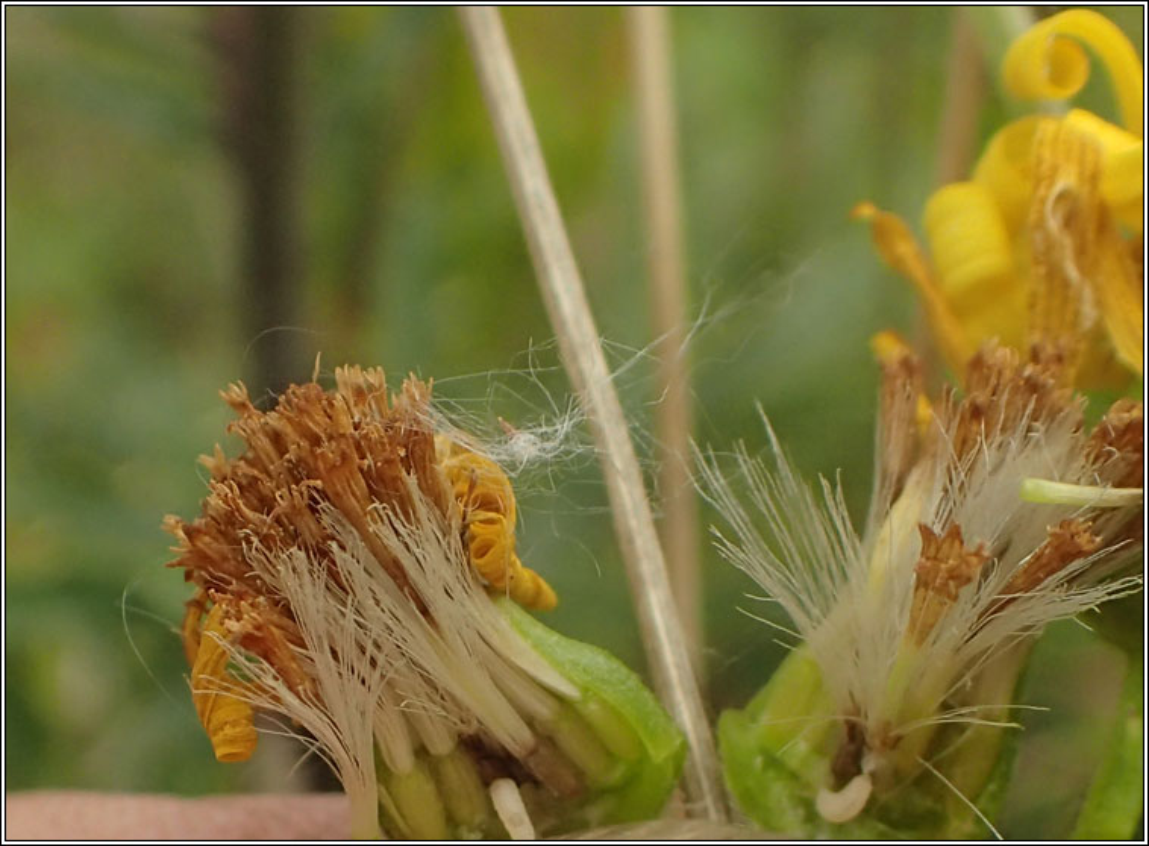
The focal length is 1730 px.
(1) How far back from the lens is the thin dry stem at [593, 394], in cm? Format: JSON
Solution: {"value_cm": 4.9}
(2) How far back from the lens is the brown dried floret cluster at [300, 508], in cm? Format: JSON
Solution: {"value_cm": 4.5}
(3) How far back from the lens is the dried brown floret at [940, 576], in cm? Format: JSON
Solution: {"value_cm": 4.6}
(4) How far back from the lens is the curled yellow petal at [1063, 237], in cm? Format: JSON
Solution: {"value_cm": 5.1}
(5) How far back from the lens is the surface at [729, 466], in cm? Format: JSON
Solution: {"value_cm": 5.2}
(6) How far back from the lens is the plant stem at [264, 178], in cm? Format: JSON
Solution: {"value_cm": 8.1}
